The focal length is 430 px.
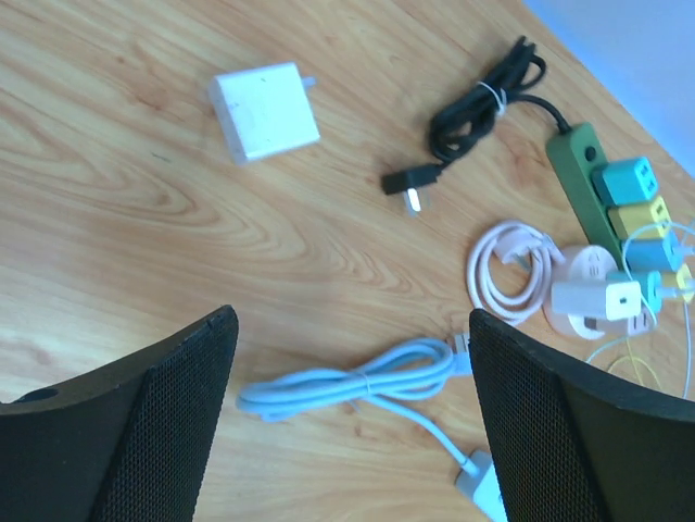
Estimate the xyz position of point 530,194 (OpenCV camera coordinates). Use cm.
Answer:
(18.2, -7.2, 43.7)

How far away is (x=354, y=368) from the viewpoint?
33.9 cm

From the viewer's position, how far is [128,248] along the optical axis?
0.854 ft

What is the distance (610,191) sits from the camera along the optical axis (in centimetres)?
42.9

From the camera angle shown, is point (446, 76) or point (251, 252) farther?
point (446, 76)

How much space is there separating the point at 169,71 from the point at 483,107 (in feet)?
0.817

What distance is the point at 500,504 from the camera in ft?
1.258

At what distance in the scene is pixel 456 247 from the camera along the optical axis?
390 millimetres

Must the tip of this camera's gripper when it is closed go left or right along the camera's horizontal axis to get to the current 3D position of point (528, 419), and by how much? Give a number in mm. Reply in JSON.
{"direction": "right", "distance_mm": 42}

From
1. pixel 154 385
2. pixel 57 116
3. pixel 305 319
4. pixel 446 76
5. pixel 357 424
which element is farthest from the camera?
pixel 446 76

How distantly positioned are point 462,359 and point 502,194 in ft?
0.554

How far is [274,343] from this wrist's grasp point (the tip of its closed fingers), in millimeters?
172

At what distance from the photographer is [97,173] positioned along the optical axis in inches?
9.91

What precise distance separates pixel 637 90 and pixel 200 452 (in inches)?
23.67

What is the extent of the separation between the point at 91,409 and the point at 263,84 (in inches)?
9.68

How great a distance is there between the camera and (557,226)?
459 mm

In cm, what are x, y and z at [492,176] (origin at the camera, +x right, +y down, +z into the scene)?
(13.4, -8.5, 41.1)

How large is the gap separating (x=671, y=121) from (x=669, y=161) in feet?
0.215

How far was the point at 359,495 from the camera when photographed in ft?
1.127

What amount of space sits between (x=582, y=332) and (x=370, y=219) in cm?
26.6

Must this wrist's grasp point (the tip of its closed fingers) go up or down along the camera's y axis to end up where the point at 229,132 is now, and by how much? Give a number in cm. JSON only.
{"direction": "up", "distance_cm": 10.6}

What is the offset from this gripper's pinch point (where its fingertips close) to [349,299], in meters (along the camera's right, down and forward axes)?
(-0.003, 0.008, 0.187)

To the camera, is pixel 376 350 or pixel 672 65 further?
pixel 672 65

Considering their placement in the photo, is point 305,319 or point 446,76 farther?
point 446,76

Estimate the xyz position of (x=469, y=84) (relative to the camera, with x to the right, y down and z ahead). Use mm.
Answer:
(108, -168, 395)

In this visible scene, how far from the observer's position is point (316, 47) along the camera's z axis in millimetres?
320

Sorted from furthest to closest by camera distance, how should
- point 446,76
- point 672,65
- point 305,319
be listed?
1. point 672,65
2. point 446,76
3. point 305,319
